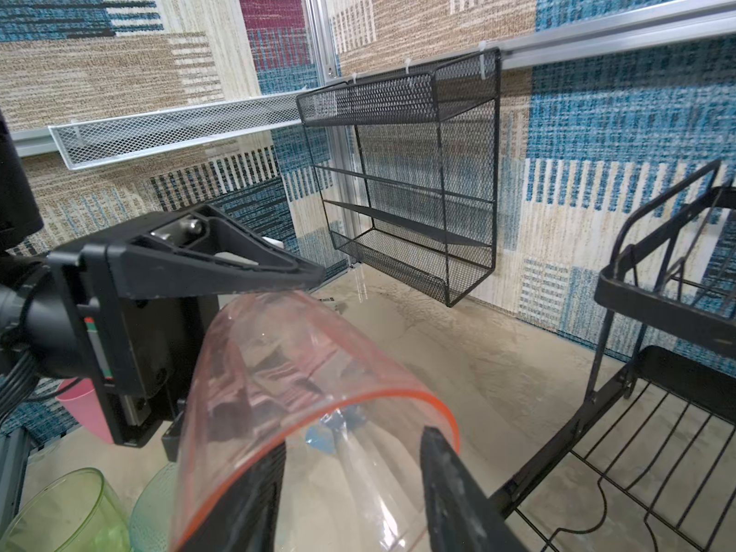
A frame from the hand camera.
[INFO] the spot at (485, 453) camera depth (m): 0.376
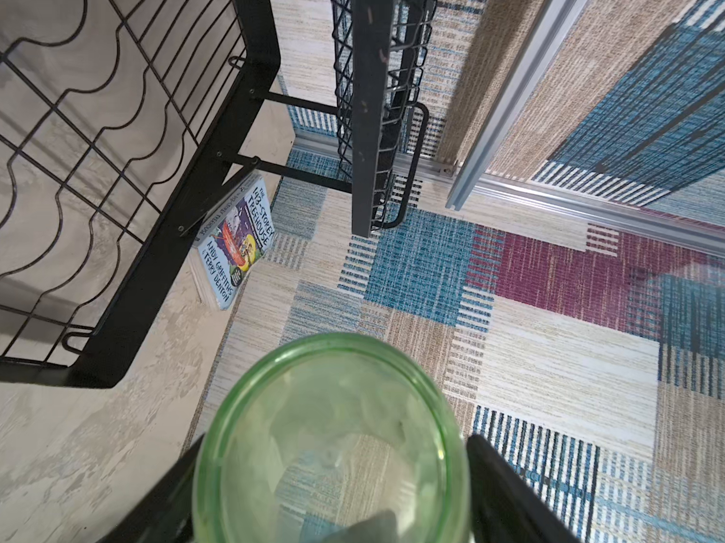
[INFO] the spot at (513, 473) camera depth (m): 0.078
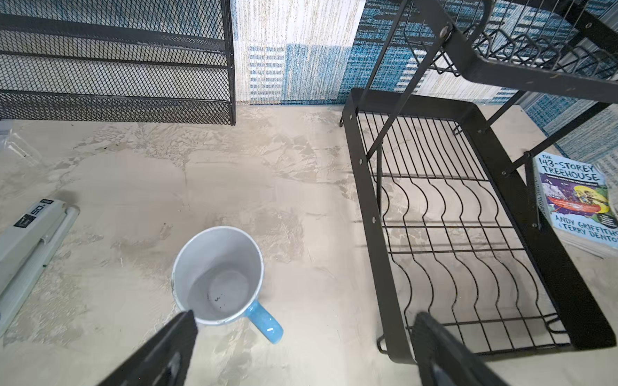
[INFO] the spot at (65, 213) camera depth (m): 0.295
